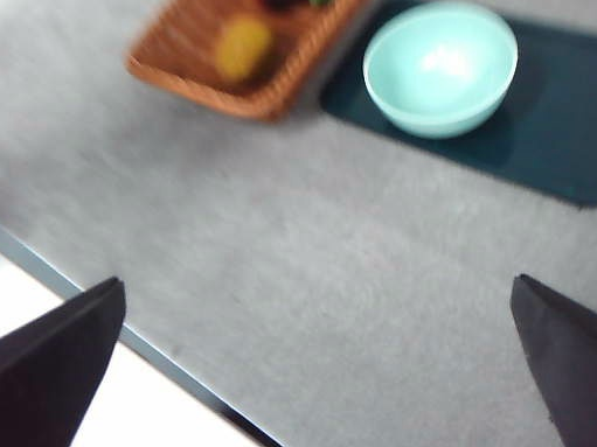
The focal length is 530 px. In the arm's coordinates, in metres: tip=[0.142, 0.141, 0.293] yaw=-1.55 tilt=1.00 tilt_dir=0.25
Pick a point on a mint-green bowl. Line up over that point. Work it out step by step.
Mint-green bowl: pixel (439, 63)
Spot straight below the gripper: (455, 438)
Offset right in the picture ≈ 0.030 m (measured parallel to the ground, though from here the point appears left of the landing spot)
Offset up in the picture ≈ 0.294 m
Picture right, in the arm's axes = (cos(yaw), sin(yaw)) = (cos(-1.55), sin(-1.55)) = (0.021, -1.000)
Picture up, in the arm's axes = (-sin(yaw), cos(yaw)) = (1.000, 0.021)
Move = offset right × picture right + offset up × picture up = 0.030 × (0.021, -1.000) + 0.294 × (1.000, 0.021) = (0.295, -0.024) m
New position = tip + move = (0.142, 0.141) + (0.295, -0.024) = (0.437, 0.117) m
Distance to move = √(0.295² + (-0.024)²) = 0.296 m
Lined up to begin with (within 0.02 m)? 0.296 ≥ 0.02, so no
